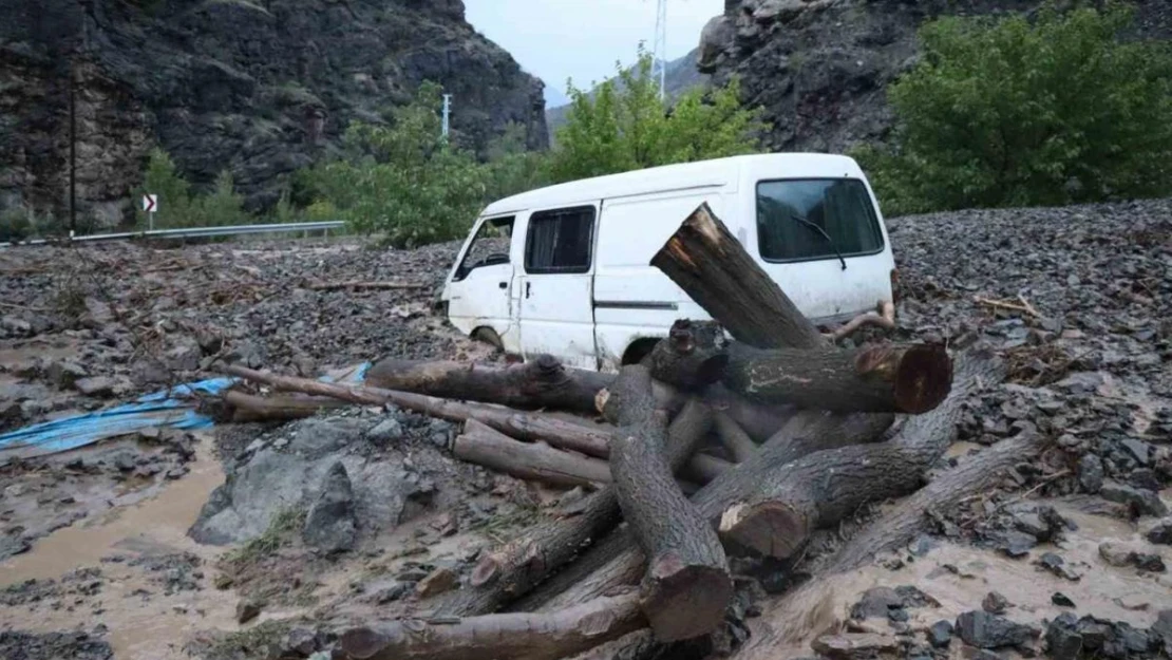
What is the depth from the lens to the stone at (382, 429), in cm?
609.4
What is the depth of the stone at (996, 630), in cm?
327.9
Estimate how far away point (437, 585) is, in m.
4.473
